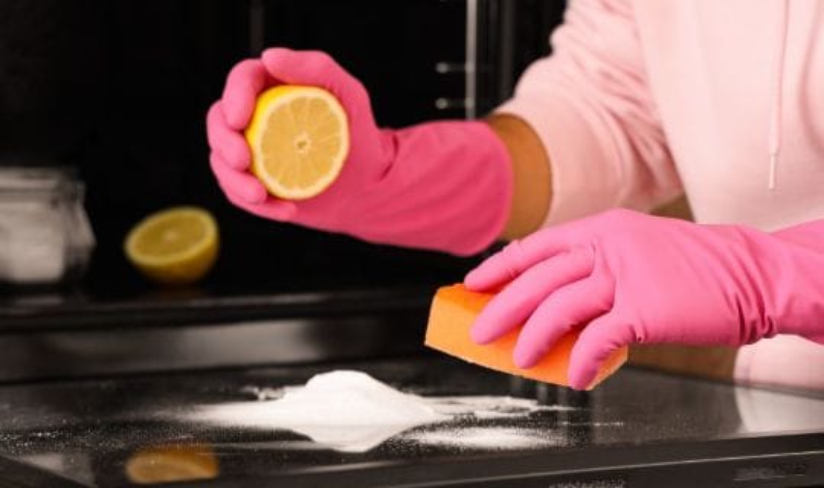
- will need to grip the halved lemon at <298, 141>, how wide is it
Answer in a sentence.
- I'd put it at 0.06 meters.
- Compute the depth of the pink rubber glove at <376, 168> in camera coordinates. Answer in a sentence.
- The pink rubber glove at <376, 168> sits about 1.55 meters away.
- Give me the depth of the orange sponge at <499, 351>. Tell me briefly.
- Maybe 1.29 meters.
